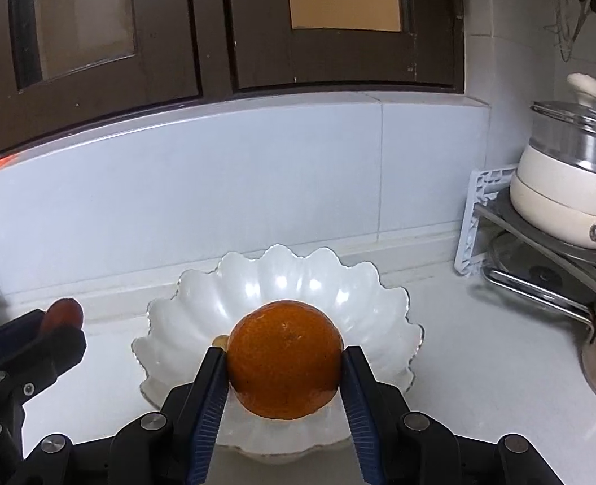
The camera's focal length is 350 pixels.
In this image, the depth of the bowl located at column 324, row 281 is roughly 43.2 cm.
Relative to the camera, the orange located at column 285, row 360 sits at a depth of 11.0 cm.
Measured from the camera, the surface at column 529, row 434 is 25.3 cm away.
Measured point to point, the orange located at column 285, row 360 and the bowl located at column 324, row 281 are 32.4 cm apart.
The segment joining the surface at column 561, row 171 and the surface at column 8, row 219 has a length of 68.4 cm.
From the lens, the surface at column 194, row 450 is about 6.9 cm away.
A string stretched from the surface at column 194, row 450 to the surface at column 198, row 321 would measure 34.4 cm.
